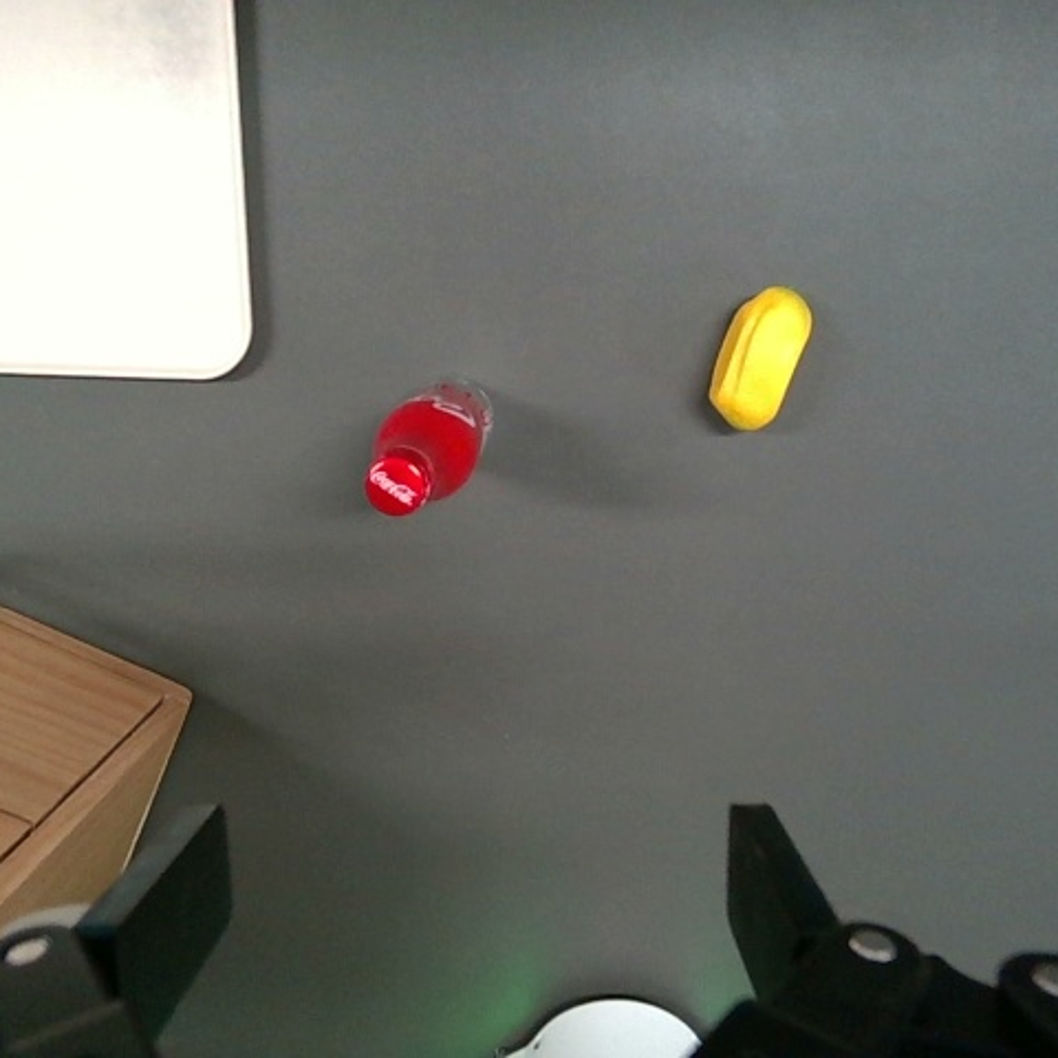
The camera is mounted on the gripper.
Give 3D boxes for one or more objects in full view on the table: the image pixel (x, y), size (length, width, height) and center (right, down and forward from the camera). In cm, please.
red Coca-Cola bottle: [428, 446], [4.4, 4.2, 18.3], [-4.6, -5.1, 44.3] cm

